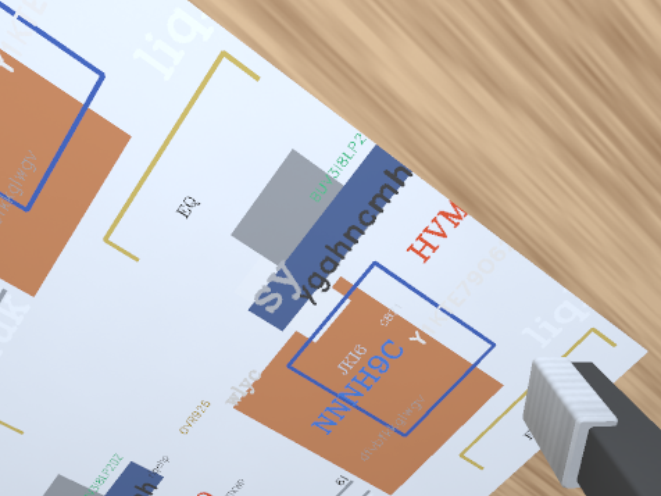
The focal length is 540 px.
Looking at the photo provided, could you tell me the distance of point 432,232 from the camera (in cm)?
18.4

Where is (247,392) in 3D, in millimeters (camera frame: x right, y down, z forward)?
(-31, 55, 202)

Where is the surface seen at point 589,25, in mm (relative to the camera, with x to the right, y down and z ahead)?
(76, -65, 164)

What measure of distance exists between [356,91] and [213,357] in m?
0.106

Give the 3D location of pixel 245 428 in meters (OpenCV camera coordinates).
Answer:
(-0.033, 0.070, 0.208)

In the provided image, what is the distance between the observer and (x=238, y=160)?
0.556 ft

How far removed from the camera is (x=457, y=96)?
0.168 m

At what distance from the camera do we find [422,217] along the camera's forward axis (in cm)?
18.1

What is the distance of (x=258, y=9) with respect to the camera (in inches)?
6.08

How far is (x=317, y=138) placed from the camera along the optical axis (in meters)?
0.169

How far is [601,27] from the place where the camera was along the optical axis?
0.164 m

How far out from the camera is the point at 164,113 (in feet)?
0.533

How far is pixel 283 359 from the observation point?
0.648 feet
